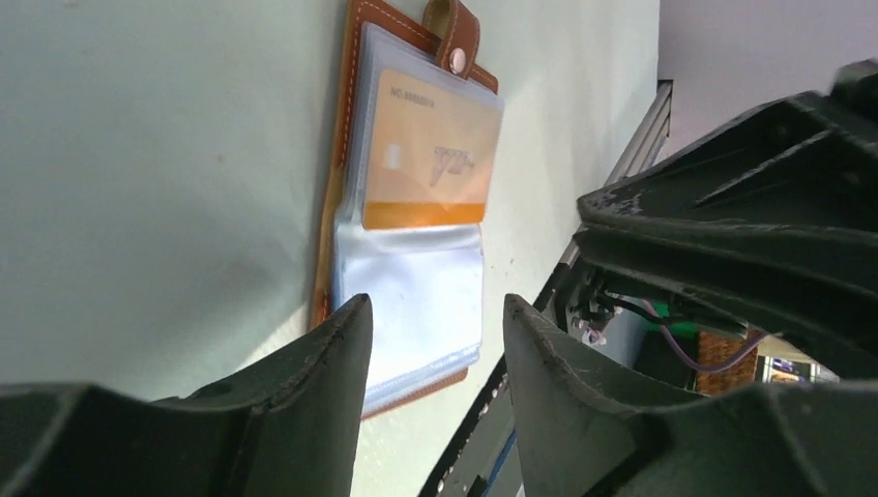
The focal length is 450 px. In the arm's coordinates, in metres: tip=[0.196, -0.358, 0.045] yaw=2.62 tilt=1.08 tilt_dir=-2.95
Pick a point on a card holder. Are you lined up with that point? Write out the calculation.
Card holder: pixel (443, 36)
Where the gripper would land if lowered straight down: (367, 285)
Error right in the picture ≈ 0.039 m
Error up in the picture ≈ 0.091 m
Picture right, in the arm's axes = (cos(yaw), sin(yaw)) = (cos(2.62), sin(2.62)) = (-0.867, 0.498)
Picture up, in the arm's axes = (-sin(yaw), cos(yaw)) = (-0.498, -0.867)
Move = error right × picture right + error up × picture up = 0.039 × (-0.867, 0.498) + 0.091 × (-0.498, -0.867) = (-0.079, -0.059) m
Goal = tip + move = (0.196, -0.358) + (-0.079, -0.059) = (0.117, -0.417) m
Length of the move = √((-0.079)² + (-0.059)²) = 0.099 m
Lined up (within 0.02 m)? 0.099 ≥ 0.02, so no
